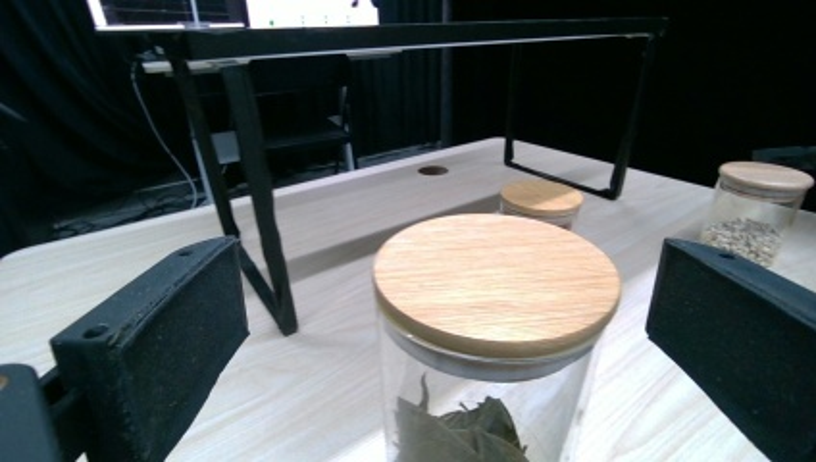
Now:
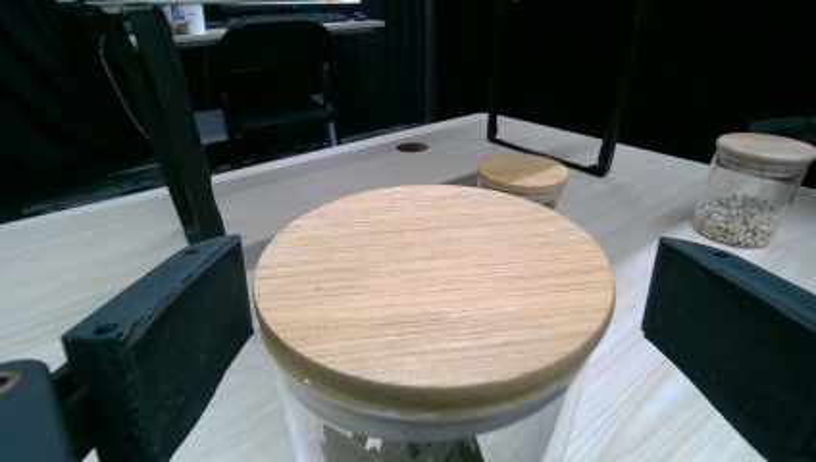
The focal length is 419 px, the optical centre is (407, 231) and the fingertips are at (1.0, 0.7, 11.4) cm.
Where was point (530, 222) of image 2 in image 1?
[560, 242]
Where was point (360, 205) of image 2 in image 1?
[433, 229]
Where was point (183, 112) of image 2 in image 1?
[257, 146]
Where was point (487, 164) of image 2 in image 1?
[509, 190]
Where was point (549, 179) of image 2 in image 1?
[566, 204]
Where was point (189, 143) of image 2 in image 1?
[260, 172]
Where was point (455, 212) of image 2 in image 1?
[505, 235]
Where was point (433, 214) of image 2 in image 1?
[489, 236]
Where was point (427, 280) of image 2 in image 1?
[493, 281]
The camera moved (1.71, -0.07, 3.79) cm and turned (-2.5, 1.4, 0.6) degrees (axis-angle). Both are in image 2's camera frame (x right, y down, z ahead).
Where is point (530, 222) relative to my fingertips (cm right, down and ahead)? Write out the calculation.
In image 1: (560, 242)
Lens distortion: small
Without the rotation = (560, 242) rotated by (2.5, -1.4, -0.6) degrees = (548, 222)
Shift in x = 548 - 530 = 18 px
Pixels from centre = 548 - 407 = 141 px
Depth = (focal length * move right - pixels from centre * move ahead) / shift = (419 * 1.71 - 141 * 3.79) / 18 = (716.49 - 534.39) / 18 = 182.1 / 18 = 10.1 cm
Right of the camera = (x - centre x) * depth / focal length = (530 - 407) * 10.1 / 419 = 3.0 cm
Down from the camera = (y - centre y) * depth / focal length = (222 - 231) * 10.1 / 419 = -0.2 cm
From the fingertips = (right, down, depth) - fingertips = (3.0, -0.2, 10.1) - (1.0, 0.7, 11.4) = (2.0, -0.9, -1.3) cm
Is that point where the fingertips would close? maybe
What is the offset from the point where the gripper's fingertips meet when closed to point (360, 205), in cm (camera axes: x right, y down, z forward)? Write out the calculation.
In image 1: (433, 229)
Lens distortion: small
Without the rotation = (433, 229) rotated by (2.5, -1.4, -0.6) degrees = (423, 210)
Shift in x = 423 - 360 = 63 px
Pixels from centre = 423 - 407 = 16 px
Depth = (focal length * move right - pixels from centre * move ahead) / shift = (419 * 1.71 - 16 * 3.79) / 63 = (716.49 - 60.64) / 63 = 655.85 / 63 = 10.4 cm
Right of the camera = (x - centre x) * depth / focal length = (360 - 407) * 10.4 / 419 = -1.2 cm
Down from the camera = (y - centre y) * depth / focal length = (205 - 231) * 10.4 / 419 = -0.6 cm
From the fingertips = (right, down, depth) - fingertips = (-1.2, -0.6, 10.4) - (1.0, 0.7, 11.4) = (-2.2, -1.3, -1.0) cm
Is that point where the fingertips would close? maybe
